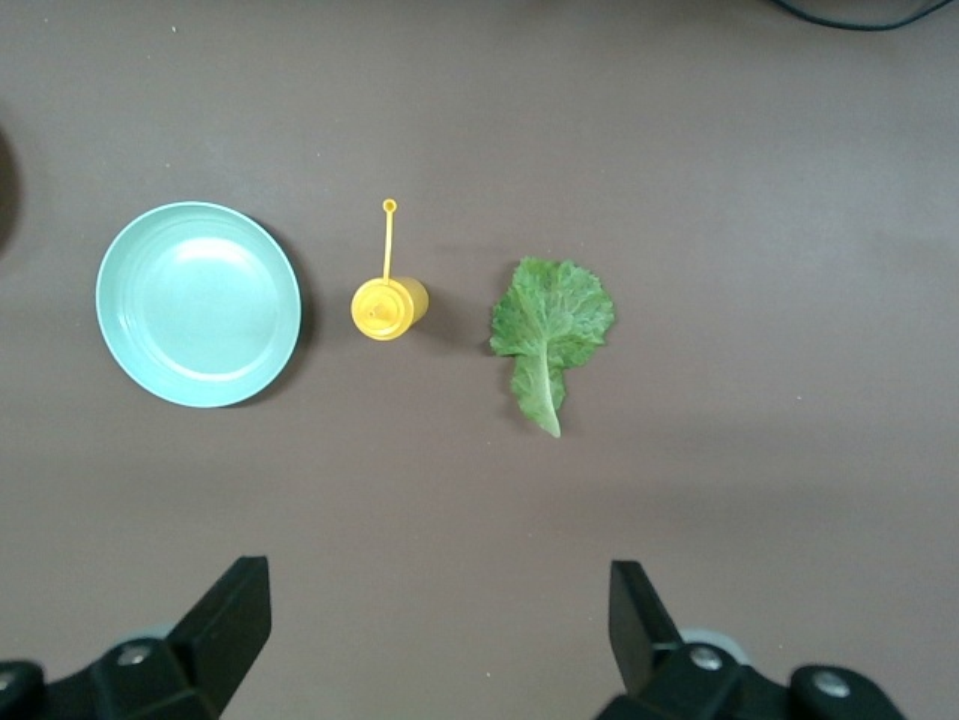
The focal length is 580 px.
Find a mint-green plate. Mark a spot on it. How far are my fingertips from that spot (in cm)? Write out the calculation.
Where the fingertips would meet: at (445, 573), depth ≈ 16.4 cm
Mint-green plate: at (198, 291), depth ≈ 57.3 cm
Forward = object depth - fingertip depth = 57.3 - 16.4 = 40.9 cm
Right of the fingertips ≈ -27.2 cm
Down from the fingertips ≈ -13.0 cm
Straight-line distance = √(forward² + right² + down²) = √(40.9² + (-27.2)² + (-13.0)²) = 50.8 cm
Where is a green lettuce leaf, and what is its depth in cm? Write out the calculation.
Position in the image: (555, 315)
Edge pixels: (515, 394), (577, 265)
Span in the image = √((577 - 515)² + (394 - 265)²) = 143 px
Actual span ≈ 14.1 cm
Depth = focal length × actual span / span in the image = 580 × 14.1 / 143 = 57.2 cm
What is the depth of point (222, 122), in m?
0.557
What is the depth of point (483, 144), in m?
0.562
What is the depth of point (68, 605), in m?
0.625
